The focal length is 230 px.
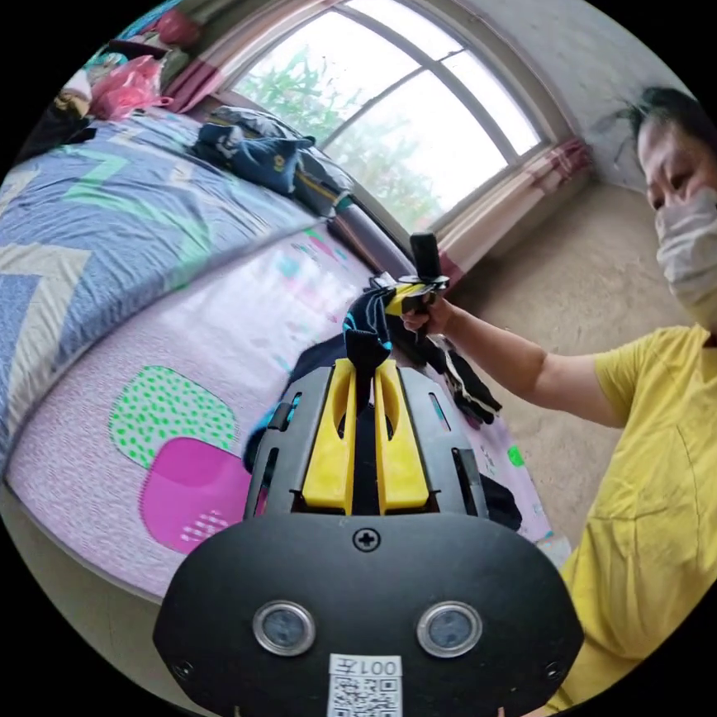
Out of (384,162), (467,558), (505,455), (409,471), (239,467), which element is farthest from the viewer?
(384,162)

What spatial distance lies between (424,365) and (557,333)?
3.939ft

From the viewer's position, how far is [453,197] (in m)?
2.032

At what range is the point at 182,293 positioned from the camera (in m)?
0.387

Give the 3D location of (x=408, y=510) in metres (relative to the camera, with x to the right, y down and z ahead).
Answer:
(0.014, 0.046, 0.061)

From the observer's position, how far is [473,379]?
4.090 feet

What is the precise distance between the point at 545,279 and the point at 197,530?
248.5 centimetres

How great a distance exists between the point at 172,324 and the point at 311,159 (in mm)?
1390

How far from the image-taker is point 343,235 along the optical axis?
156.0 centimetres

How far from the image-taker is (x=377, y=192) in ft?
6.748

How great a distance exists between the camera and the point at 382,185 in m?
2.015

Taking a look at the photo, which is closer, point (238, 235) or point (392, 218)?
point (238, 235)

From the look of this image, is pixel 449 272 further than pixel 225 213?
Yes

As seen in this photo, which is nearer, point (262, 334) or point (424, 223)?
point (262, 334)

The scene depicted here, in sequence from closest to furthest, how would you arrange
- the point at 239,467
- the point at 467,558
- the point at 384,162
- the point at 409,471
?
the point at 467,558
the point at 409,471
the point at 239,467
the point at 384,162

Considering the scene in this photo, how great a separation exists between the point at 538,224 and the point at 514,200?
635 mm

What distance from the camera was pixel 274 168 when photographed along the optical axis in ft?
2.916

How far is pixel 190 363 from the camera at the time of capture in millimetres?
325

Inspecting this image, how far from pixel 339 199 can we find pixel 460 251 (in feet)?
4.072

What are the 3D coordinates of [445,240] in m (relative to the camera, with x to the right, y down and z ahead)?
(0.820, -1.140, 1.986)

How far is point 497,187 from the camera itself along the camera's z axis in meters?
1.805

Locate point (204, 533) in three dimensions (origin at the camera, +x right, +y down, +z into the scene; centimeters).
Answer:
(-18.6, 20.2, 19.5)

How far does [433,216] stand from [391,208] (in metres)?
0.467
